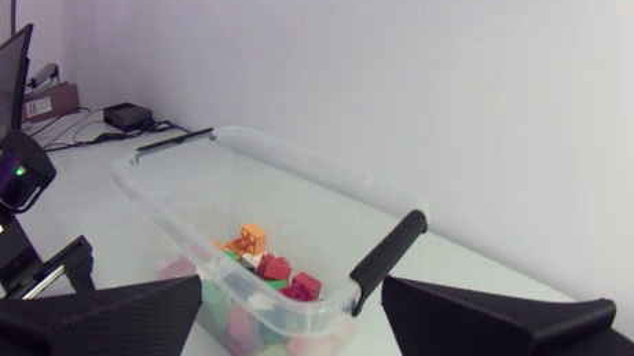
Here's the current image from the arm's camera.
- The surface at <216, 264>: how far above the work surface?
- 17.3 cm
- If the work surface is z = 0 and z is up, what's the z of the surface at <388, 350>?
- 0.0 cm
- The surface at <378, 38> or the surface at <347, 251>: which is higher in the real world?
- the surface at <378, 38>
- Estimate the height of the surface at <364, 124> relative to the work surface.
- 15.2 cm
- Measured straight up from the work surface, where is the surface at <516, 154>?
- 18.6 cm
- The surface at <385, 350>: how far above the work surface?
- 0.0 cm
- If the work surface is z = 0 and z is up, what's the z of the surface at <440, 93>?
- 24.5 cm
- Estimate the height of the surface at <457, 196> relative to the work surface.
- 7.9 cm
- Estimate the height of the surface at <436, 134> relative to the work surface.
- 17.3 cm
